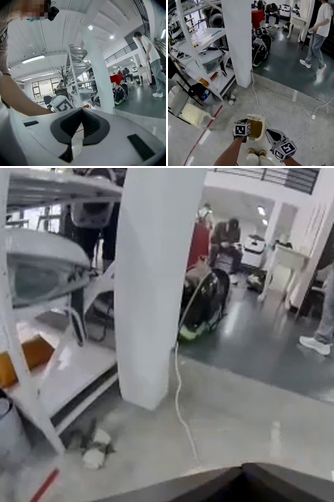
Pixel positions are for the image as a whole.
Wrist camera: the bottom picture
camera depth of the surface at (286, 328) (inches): 61.2
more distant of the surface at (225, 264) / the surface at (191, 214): surface at (225, 264)
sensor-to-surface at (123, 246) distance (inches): 29.7
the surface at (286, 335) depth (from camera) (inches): 55.8
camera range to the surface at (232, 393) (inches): 36.6
